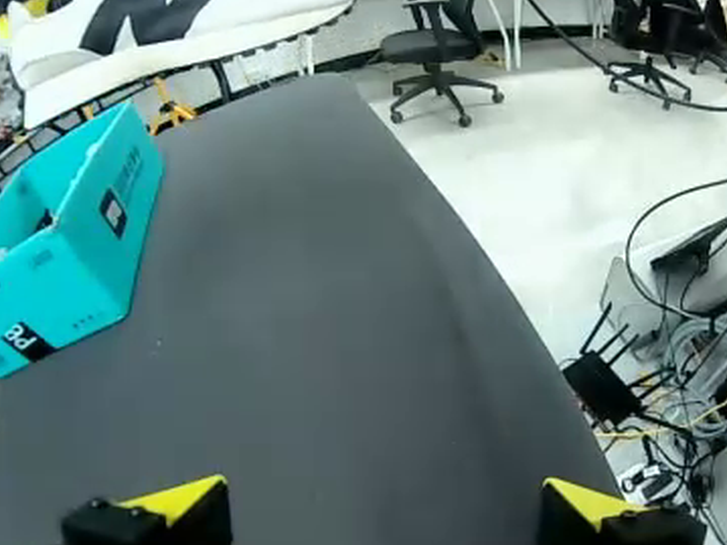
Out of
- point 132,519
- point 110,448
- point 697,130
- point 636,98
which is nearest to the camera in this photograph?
point 132,519

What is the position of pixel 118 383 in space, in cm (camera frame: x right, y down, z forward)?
(-26.5, 11.0, 39.3)

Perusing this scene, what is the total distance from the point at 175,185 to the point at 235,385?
45.5cm

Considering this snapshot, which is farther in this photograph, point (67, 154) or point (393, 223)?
point (67, 154)

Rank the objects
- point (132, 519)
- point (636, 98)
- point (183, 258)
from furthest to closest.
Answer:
point (636, 98), point (183, 258), point (132, 519)

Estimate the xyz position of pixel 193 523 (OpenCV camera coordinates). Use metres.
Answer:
(-0.037, 0.052, 0.074)

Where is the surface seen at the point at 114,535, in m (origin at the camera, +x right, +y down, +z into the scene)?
(-0.046, 0.045, 0.056)

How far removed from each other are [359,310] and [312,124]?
44.2 centimetres

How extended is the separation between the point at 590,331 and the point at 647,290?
24.5 centimetres

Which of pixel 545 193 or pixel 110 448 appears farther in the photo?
pixel 545 193

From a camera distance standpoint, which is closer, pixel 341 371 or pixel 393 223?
pixel 341 371

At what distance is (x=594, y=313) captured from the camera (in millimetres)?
1078

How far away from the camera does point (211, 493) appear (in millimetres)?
84

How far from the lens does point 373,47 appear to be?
10.285ft

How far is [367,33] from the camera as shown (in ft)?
9.995

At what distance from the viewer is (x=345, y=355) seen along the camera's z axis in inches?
14.27

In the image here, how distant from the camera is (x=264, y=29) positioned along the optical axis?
286 millimetres

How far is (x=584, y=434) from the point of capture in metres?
0.268

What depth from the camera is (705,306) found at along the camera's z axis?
81.7 cm

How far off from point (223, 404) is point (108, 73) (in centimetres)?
29.6

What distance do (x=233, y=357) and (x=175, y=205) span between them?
0.350 m

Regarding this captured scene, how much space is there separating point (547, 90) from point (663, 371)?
2128 millimetres

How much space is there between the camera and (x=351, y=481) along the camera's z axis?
0.283 metres
